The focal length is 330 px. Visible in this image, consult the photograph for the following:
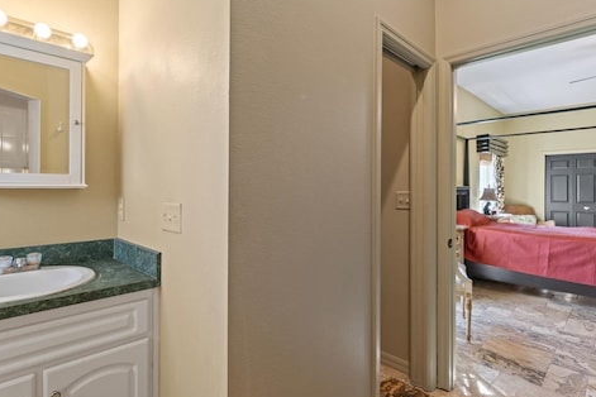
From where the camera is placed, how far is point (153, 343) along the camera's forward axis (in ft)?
4.48

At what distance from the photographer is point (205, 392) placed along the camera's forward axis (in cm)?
113

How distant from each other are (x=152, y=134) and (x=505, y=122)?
791 cm

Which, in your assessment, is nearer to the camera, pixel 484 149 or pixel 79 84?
pixel 79 84

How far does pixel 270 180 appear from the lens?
3.69 ft

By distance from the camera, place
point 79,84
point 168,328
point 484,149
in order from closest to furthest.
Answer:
point 168,328, point 79,84, point 484,149

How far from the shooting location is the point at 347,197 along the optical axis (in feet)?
4.82

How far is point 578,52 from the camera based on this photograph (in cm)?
389

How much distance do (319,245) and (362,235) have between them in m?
0.31

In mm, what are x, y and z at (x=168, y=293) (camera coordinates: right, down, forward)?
(-526, 384, 1315)

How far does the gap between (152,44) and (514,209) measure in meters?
7.75

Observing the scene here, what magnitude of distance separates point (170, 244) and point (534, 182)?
26.3 ft

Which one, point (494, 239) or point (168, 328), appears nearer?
point (168, 328)

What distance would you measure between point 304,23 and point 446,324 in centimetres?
189

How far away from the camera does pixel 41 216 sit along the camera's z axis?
153 centimetres

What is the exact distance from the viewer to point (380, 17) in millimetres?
1646

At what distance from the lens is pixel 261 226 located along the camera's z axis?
3.61 ft

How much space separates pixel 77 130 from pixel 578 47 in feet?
15.7

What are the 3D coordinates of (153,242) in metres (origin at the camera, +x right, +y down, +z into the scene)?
(-0.64, 0.19, 1.41)

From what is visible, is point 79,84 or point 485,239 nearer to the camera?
point 79,84

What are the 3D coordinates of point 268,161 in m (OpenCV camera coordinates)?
(-0.10, -0.13, 1.12)

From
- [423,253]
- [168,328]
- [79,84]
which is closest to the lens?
[168,328]

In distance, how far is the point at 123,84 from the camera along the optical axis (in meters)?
1.69
